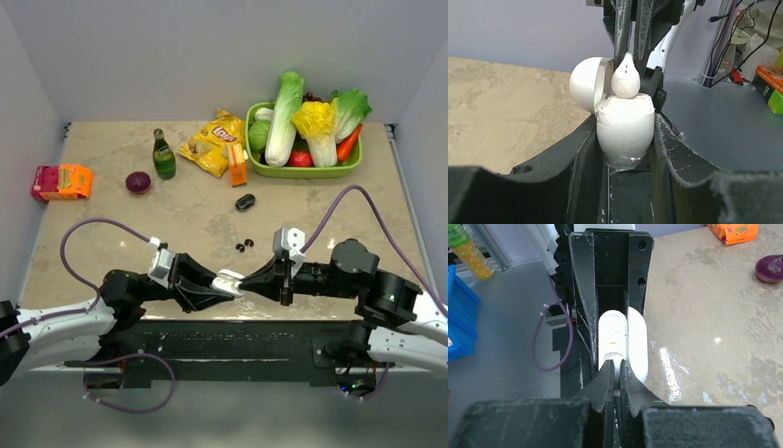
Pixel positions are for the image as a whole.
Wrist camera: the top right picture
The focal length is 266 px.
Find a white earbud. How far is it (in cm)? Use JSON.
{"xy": [625, 81], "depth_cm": 13.5}
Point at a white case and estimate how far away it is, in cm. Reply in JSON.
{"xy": [623, 131], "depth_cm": 10.1}
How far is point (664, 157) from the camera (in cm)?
8.4
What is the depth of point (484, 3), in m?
0.65
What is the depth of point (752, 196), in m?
0.03
